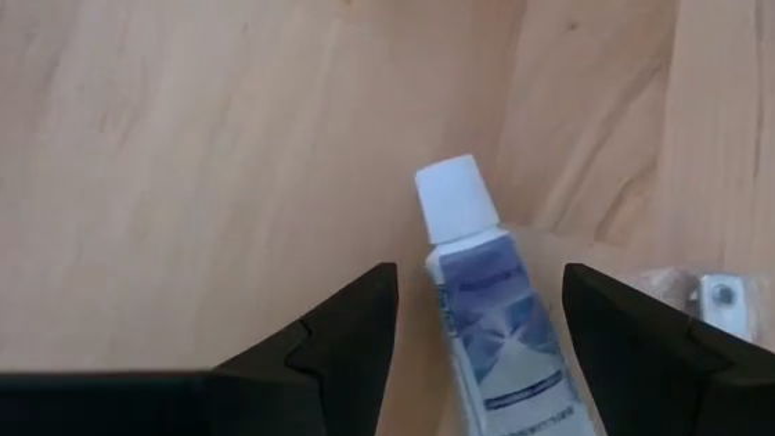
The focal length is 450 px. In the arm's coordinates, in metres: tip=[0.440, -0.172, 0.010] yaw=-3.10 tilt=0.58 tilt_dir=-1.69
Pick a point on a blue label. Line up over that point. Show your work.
Blue label: pixel (478, 319)
Going straight down, the gripper lands at: (483, 287)
Gap right in the picture ≈ -0.003 m
Gap up in the picture ≈ -0.008 m
Picture right, in the arm's axes = (cos(yaw), sin(yaw)) = (cos(-3.10), sin(-3.10)) = (-0.999, -0.042)
Picture up, in the arm's axes = (-sin(yaw), cos(yaw)) = (0.042, -0.999)
Move = gap right * picture right + gap up * picture up = -0.003 * (-0.999, -0.042) + (-0.008) * (0.042, -0.999) = (0.003, 0.008) m
Goal = tip + move = (0.440, -0.172) + (0.003, 0.008) = (0.443, -0.164) m
Distance to move = sqrt(0.003^2 + 0.008^2) = 0.009 m
Lined up to begin with (within 0.02 m)? 0.009 < 0.02, so yes
